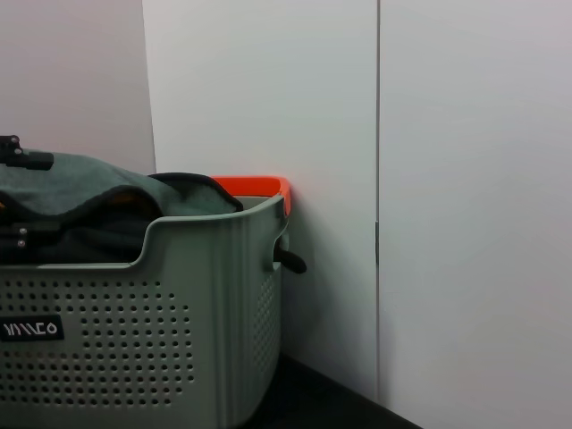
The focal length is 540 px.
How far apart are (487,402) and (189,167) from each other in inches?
18.50

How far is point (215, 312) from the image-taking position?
43.2 centimetres

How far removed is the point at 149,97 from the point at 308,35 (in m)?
0.309

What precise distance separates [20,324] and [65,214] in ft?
0.316

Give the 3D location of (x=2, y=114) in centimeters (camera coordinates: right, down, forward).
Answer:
(-35.7, -12.5, 67.3)

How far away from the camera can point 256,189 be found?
63.6 cm

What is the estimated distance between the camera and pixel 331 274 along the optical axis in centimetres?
60.2

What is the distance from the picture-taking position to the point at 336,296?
0.602 metres

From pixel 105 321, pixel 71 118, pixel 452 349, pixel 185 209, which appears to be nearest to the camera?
pixel 105 321

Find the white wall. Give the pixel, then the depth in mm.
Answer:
[464,179], 464 mm

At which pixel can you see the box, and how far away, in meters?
(160, 322), 0.434 meters

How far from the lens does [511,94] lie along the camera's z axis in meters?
0.422

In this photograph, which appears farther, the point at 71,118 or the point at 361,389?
the point at 71,118

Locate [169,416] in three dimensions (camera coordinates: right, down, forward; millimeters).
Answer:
(-102, 167, 454)

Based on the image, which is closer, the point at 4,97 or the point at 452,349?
the point at 452,349

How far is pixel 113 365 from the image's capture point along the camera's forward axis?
1.459ft

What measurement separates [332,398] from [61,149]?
18.72 inches

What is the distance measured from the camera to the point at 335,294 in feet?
1.976

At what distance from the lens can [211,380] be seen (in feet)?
1.462
